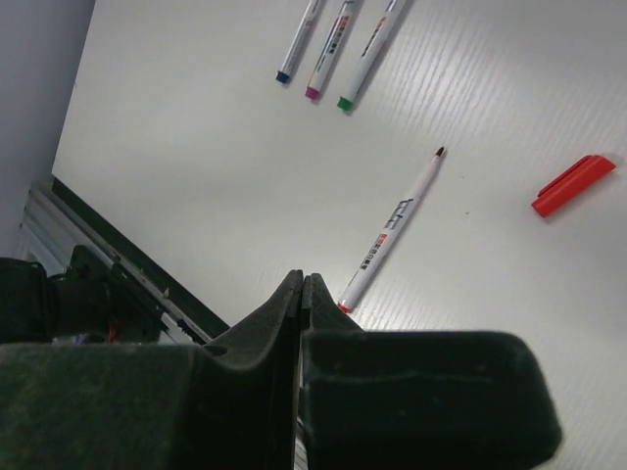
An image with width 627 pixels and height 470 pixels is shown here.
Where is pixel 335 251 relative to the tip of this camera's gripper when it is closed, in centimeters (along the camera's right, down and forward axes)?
(1.4, -0.3, 14.2)

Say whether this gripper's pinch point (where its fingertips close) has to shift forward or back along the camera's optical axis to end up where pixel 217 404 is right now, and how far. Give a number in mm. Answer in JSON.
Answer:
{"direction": "back", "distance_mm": 108}

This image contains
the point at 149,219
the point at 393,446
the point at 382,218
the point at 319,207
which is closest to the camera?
the point at 393,446

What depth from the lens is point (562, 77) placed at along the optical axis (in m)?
0.216

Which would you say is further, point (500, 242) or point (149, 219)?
point (149, 219)

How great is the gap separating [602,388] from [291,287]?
0.186 m

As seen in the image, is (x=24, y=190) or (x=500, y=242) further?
(x=24, y=190)

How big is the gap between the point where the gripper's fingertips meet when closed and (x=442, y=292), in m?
0.129

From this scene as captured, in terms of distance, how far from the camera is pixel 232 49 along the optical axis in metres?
0.367

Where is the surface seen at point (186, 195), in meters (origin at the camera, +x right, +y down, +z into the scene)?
(-0.137, -0.038, 0.392)

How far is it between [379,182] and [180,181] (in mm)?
225

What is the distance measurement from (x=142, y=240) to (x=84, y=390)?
43.7 centimetres

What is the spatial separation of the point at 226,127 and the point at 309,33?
0.113 meters

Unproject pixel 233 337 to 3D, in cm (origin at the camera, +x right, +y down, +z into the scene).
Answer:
(-1.9, 2.3, 8.4)

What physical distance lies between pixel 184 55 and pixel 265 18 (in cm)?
11.4

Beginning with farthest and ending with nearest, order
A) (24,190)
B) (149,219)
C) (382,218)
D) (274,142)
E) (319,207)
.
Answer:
(24,190), (149,219), (274,142), (319,207), (382,218)

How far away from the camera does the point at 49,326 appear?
37.0cm

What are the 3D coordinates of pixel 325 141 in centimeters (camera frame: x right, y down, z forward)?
(0.4, -7.1, 30.2)

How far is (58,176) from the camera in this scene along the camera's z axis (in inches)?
22.16

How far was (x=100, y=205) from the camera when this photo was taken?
48.6cm

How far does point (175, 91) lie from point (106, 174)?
155mm

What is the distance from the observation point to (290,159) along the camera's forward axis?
32.1 cm

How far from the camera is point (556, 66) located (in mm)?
218

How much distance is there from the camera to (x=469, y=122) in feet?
0.798

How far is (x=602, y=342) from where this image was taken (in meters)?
0.200

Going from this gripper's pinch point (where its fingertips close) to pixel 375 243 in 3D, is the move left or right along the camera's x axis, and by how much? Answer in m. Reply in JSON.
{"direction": "right", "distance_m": 0.041}

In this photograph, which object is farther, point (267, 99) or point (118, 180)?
point (118, 180)
